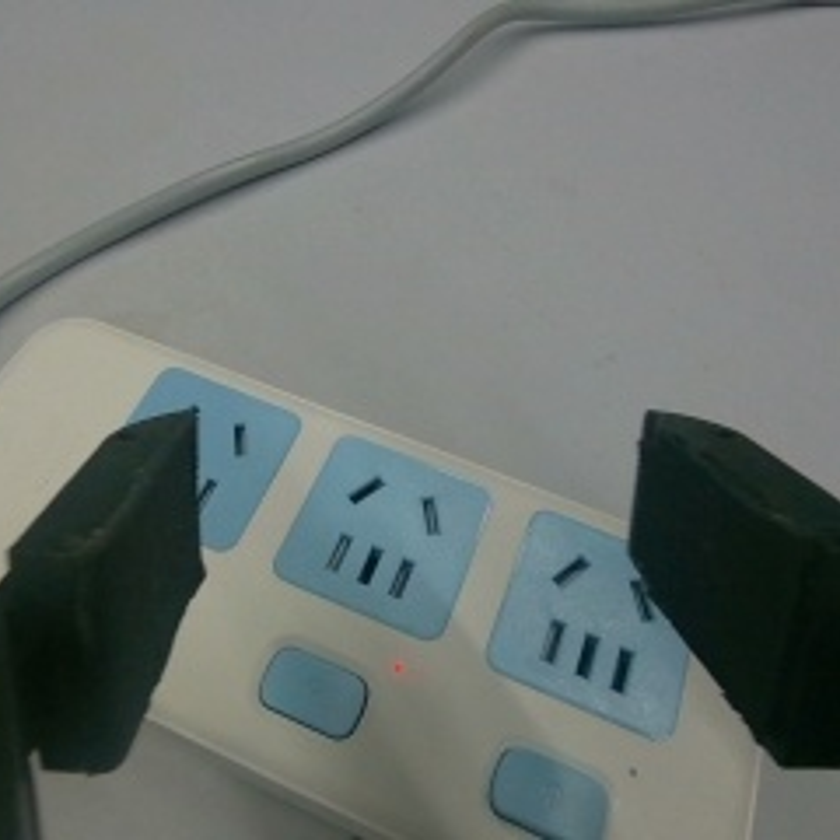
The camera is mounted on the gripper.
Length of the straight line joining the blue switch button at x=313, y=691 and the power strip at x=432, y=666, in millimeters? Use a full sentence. The power strip at x=432, y=666 lies at a distance from the blue switch button at x=313, y=691 of about 21 mm.
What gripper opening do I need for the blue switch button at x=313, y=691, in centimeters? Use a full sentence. The blue switch button at x=313, y=691 measures 1.1 cm across.
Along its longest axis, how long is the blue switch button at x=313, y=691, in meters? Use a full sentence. Measured end to end, the blue switch button at x=313, y=691 is approximately 0.017 m.
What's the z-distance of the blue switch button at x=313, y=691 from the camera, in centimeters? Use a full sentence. The camera is separated from the blue switch button at x=313, y=691 by 13.1 cm.
